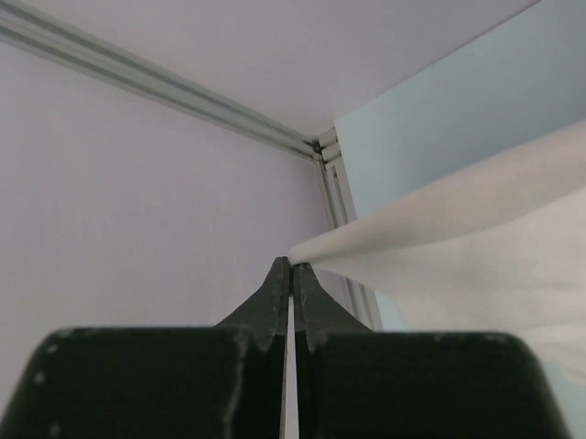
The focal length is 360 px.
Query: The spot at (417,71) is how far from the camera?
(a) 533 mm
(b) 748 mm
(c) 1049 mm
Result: a
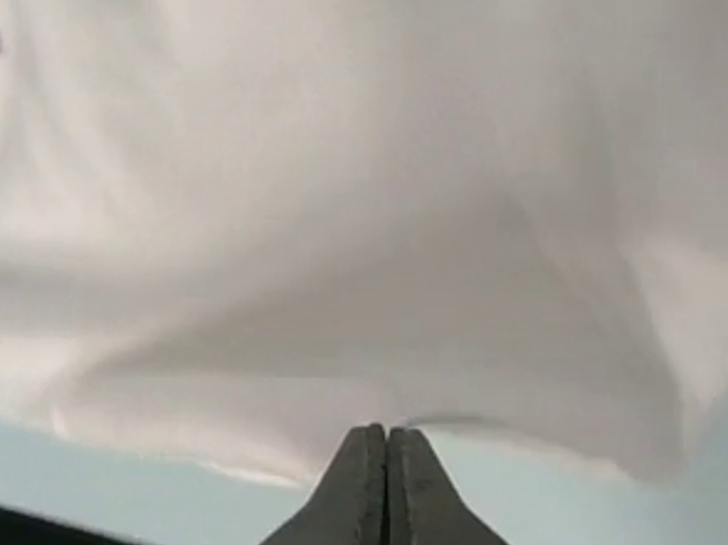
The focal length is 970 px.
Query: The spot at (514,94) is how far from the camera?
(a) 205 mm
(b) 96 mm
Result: a
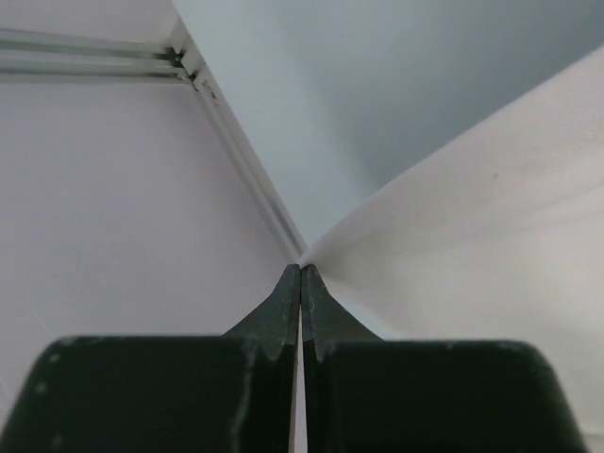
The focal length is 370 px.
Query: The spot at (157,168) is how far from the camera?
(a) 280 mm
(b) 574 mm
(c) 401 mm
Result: c
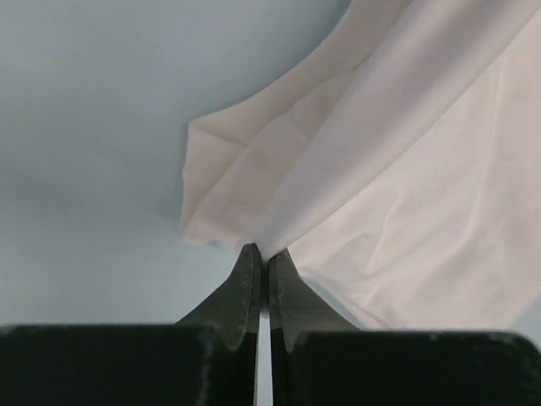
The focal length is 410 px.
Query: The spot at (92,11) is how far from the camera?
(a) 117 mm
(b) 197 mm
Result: b
